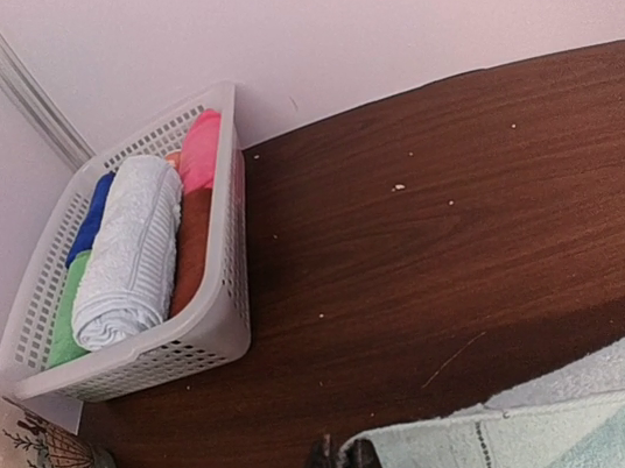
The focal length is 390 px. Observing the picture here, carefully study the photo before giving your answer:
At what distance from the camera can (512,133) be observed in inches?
13.55

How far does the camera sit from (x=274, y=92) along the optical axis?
1.550ft

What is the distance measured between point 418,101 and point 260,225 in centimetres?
23.5

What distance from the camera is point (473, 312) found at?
0.247 meters

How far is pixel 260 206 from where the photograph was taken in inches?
16.53

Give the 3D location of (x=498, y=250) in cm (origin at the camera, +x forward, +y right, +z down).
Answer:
(26.9, 13.8, 1.2)

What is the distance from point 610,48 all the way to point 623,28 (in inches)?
1.86

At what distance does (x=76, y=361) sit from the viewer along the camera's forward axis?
0.715 feet

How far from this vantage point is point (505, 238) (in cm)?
27.4

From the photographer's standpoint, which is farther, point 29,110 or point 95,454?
point 29,110

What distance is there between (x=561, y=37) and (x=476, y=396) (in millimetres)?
461

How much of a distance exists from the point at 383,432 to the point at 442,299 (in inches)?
4.02

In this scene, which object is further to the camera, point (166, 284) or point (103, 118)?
point (103, 118)

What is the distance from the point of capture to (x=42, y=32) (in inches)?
15.00

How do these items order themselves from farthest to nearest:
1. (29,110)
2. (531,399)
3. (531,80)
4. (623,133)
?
(29,110)
(531,80)
(623,133)
(531,399)

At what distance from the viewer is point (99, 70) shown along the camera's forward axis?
0.434 meters

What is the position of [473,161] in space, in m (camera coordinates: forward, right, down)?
(0.339, 0.149, -0.069)

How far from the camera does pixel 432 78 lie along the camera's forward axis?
456 millimetres

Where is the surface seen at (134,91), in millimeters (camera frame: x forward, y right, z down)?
(461, -235, -189)

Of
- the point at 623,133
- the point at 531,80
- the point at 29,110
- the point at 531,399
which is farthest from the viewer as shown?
the point at 29,110

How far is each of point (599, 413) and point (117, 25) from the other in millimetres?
586

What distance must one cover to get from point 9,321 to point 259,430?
0.876ft
